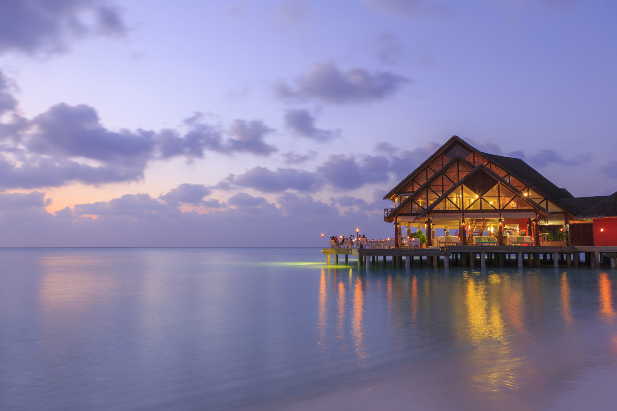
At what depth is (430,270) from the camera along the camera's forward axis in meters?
31.9

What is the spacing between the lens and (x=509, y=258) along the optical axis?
148 feet

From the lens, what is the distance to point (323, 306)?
55.5 ft

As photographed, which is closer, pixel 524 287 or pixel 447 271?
pixel 524 287

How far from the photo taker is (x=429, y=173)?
38.1 m

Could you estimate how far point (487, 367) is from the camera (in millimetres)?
8141

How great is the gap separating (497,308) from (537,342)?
5.23 meters

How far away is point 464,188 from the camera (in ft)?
102

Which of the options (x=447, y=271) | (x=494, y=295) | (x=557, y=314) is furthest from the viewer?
(x=447, y=271)

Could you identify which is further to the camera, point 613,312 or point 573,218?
point 573,218

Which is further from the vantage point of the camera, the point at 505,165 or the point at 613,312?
the point at 505,165

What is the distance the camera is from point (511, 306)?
1570 centimetres

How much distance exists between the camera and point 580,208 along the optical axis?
112 ft

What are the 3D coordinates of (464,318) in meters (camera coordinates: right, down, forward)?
(4.84, 3.51, 13.55)

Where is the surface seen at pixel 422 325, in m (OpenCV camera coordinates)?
(3.33, 3.48, 12.67)

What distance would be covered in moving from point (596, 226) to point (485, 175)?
29.7 feet

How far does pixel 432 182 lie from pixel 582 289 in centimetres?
1503

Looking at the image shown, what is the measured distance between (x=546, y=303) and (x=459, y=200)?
49.8ft

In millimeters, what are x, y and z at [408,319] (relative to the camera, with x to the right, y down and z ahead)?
(3139, 3580, 13625)

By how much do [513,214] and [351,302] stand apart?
1840cm

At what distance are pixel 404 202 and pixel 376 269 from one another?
571cm

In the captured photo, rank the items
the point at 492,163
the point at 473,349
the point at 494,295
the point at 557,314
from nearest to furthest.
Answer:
the point at 473,349, the point at 557,314, the point at 494,295, the point at 492,163

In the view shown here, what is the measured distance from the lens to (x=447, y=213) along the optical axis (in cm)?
3116
